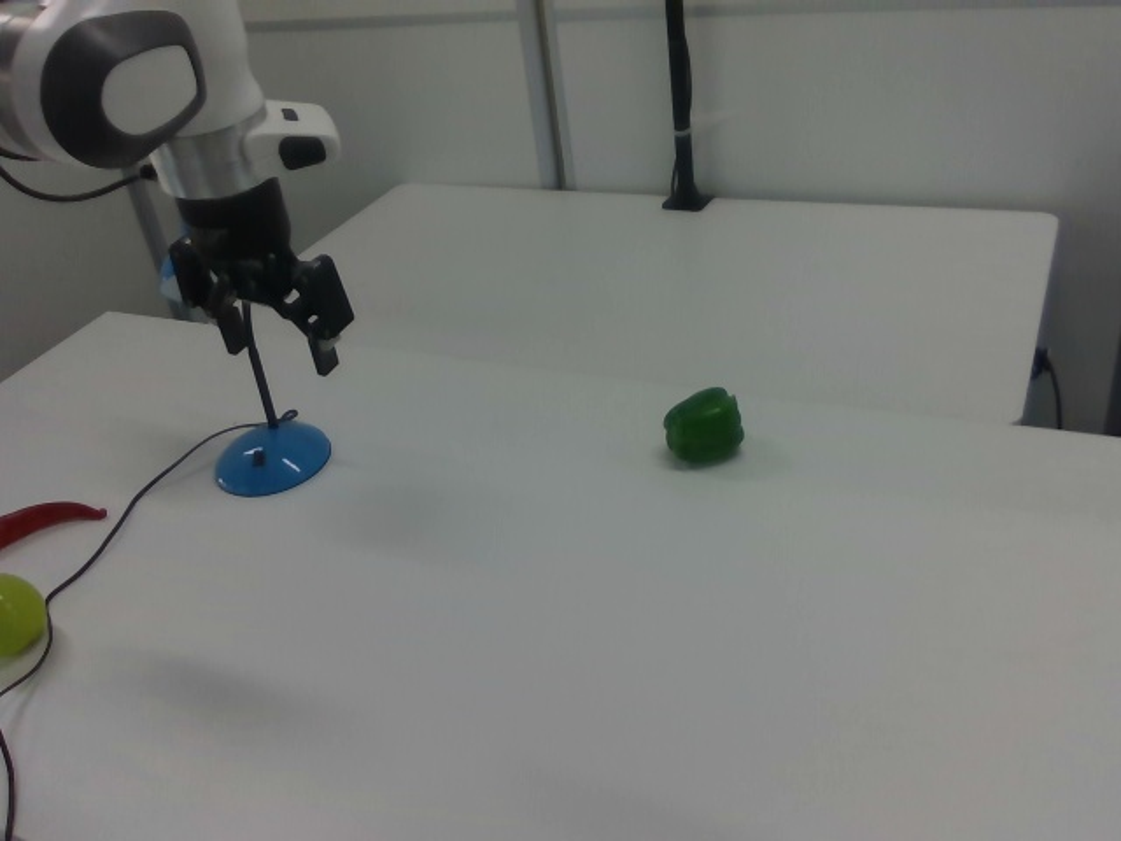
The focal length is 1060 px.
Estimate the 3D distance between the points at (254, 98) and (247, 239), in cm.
10.0
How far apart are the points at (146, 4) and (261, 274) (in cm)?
21.9
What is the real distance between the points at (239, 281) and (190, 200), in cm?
7.7
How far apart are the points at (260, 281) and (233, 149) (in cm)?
11.4
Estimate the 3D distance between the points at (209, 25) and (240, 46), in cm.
3.3
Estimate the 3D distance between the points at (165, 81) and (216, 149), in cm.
7.9
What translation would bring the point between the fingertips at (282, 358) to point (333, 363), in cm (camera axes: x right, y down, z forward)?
4.9, 0.6, -3.0
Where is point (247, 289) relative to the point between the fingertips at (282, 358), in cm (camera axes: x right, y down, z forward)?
-1.3, -5.0, -5.5
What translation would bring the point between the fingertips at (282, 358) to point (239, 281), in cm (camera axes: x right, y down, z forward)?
-1.9, -5.7, -5.7
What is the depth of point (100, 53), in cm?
61.5
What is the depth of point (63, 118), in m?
0.616
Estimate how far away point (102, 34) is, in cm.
62.0
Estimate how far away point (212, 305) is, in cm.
86.3
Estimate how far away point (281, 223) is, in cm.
79.5
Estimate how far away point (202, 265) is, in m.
0.849
